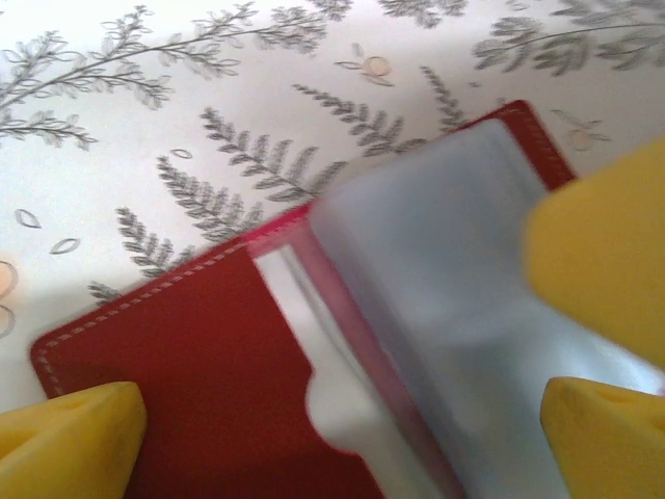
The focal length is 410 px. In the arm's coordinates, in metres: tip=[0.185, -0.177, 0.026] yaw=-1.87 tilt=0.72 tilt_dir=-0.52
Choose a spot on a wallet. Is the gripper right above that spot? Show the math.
Wallet: pixel (206, 343)
Where the gripper would land: (333, 392)
Error right in the picture ≈ -0.033 m
Error up in the picture ≈ 0.013 m
Picture right, in the arm's axes = (cos(yaw), sin(yaw)) = (cos(-1.87), sin(-1.87)) = (-0.295, -0.956)
Picture up, in the arm's axes = (-sin(yaw), cos(yaw)) = (0.956, -0.295)
Move = error right * picture right + error up * picture up = -0.033 * (-0.295, -0.956) + 0.013 * (0.956, -0.295) = (0.022, 0.028) m
Target = tip + move = (0.185, -0.177) + (0.022, 0.028) = (0.207, -0.149) m
Distance to move = sqrt(0.022^2 + 0.028^2) = 0.036 m
Lined up (within 0.02 m)? 0.036 >= 0.02, so no
